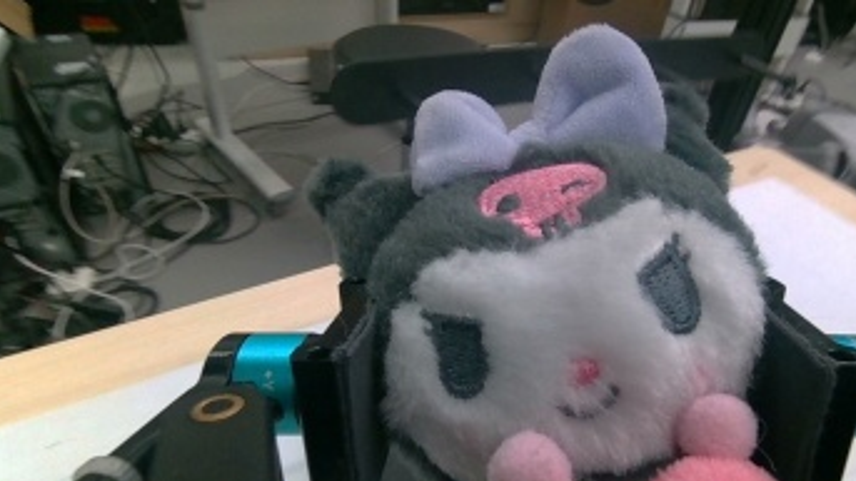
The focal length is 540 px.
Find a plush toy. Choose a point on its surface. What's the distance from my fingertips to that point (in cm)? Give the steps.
Where the fingertips would meet: pixel (552, 335), depth ≈ 11.4 cm
Plush toy: pixel (552, 255), depth ≈ 7.7 cm
Forward = object depth - fingertip depth = 7.7 - 11.4 = -3.7 cm
Right of the fingertips ≈ -0.3 cm
Down from the fingertips ≈ -1.4 cm
Distance = sqrt(forward^2 + right^2 + down^2) = sqrt((-3.7)^2 + (-0.3)^2 + (-1.4)^2) = 4.0 cm
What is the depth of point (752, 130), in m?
2.118
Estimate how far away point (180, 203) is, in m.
1.445
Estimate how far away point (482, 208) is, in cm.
8.5
